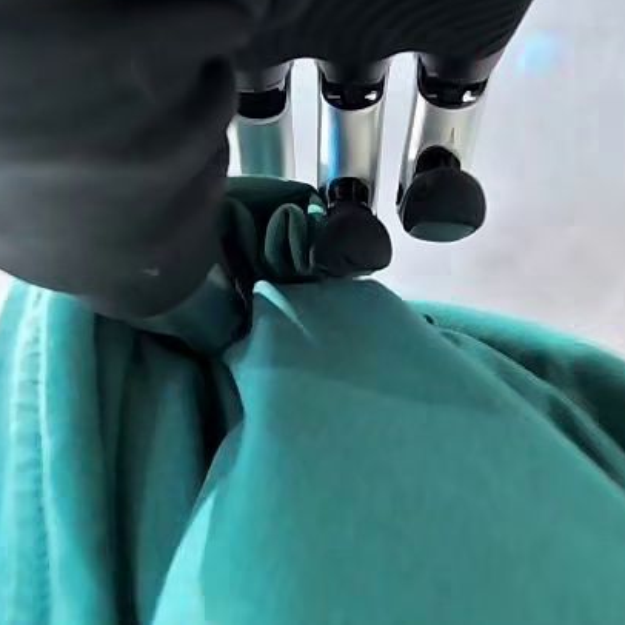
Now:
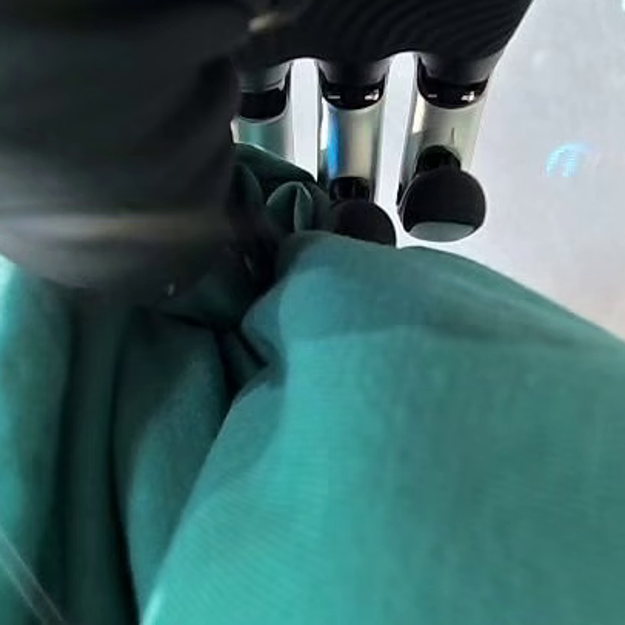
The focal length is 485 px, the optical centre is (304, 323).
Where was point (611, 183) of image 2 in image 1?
[574, 64]
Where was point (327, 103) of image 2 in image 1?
on the gripper
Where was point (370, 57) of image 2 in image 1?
on the gripper
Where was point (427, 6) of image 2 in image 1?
on the gripper
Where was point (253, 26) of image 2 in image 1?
on the gripper
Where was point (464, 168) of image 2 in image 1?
on the gripper
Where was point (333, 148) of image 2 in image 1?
on the gripper
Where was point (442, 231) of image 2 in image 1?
on the gripper
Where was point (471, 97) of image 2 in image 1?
on the gripper
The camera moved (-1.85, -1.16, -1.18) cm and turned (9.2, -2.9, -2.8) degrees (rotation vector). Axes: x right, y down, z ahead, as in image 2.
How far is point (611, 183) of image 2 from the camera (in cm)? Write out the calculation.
In image 1: (574, 64)
Lens distortion: small
Without the rotation = (574, 64) rotated by (-9.2, 2.9, 2.8) degrees = (598, 164)
Shift in y = 164 - 183 = -19 px
Pixels from centre = 164 - 323 = -159 px
Depth = (focal length * move down - pixels from centre * move ahead) / shift = (485 * (-1.16) - (-159) * (-1.18)) / (-19) = (-562.6 - 187.62) / (-19) = -750.22 / (-19) = 39.5 cm
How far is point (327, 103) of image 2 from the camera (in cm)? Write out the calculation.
In image 1: it moves with the camera, so can't triangulate
Depth ≈ 11.2 cm
